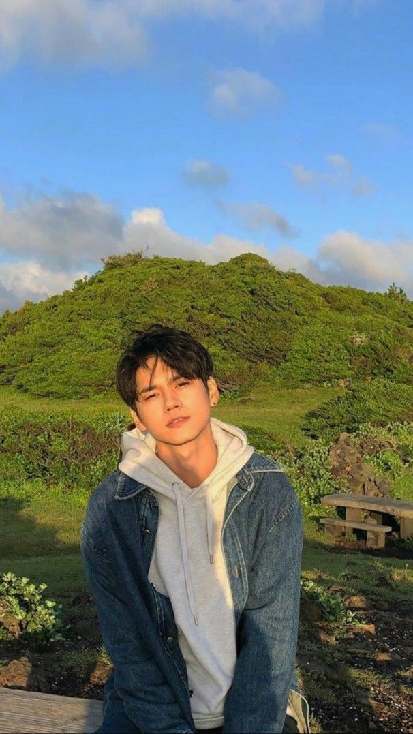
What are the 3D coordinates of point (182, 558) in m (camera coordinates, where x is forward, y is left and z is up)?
(2.13, 0.07, -0.55)

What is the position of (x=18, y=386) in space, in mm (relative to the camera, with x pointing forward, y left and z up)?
(27906, 7048, -714)

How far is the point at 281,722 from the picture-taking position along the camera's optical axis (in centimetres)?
202

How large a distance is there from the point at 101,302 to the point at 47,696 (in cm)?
2686

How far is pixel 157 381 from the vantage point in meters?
2.28

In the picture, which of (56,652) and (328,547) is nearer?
(56,652)

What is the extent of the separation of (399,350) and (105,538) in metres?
23.4

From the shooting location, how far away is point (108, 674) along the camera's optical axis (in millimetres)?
3984

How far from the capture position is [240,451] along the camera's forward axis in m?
2.23

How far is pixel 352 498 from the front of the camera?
1063 cm

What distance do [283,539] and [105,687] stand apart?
0.73 meters

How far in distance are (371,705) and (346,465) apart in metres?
8.73

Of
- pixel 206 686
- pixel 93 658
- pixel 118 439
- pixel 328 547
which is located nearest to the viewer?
pixel 206 686

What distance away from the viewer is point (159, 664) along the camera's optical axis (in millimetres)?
2102

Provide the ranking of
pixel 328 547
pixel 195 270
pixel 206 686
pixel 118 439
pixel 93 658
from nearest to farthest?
pixel 206 686, pixel 93 658, pixel 328 547, pixel 118 439, pixel 195 270

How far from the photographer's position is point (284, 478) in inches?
88.0

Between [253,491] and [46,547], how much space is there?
769cm

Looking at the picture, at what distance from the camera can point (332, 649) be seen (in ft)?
14.7

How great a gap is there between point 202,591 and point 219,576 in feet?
0.21

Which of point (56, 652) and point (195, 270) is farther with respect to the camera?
point (195, 270)

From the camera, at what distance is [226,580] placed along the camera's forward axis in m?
2.14

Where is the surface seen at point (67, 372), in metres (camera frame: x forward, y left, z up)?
(26.61, 4.95, -0.19)

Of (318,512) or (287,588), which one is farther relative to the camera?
(318,512)
